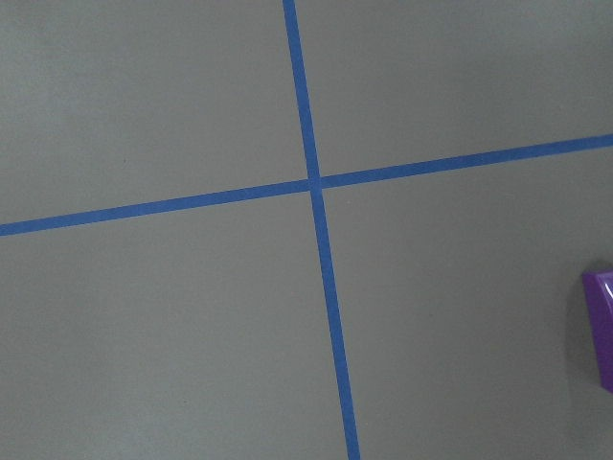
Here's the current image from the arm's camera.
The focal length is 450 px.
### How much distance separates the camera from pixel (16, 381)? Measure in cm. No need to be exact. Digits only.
38

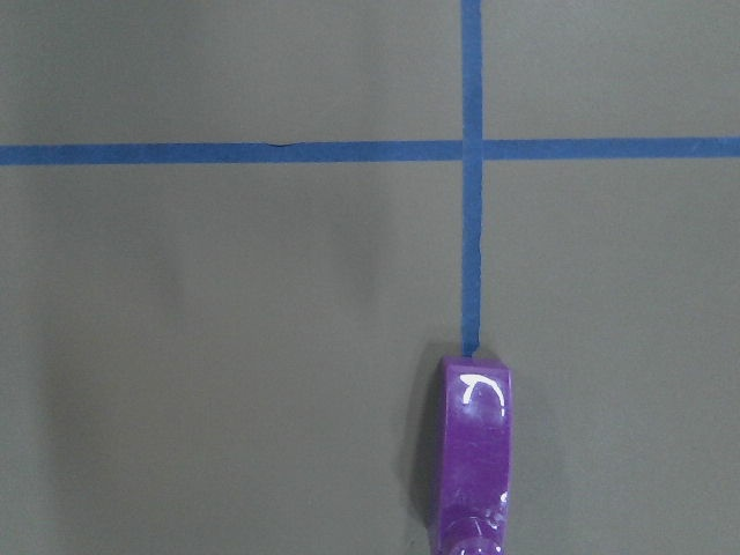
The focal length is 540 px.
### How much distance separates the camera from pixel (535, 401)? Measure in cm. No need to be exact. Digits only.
28

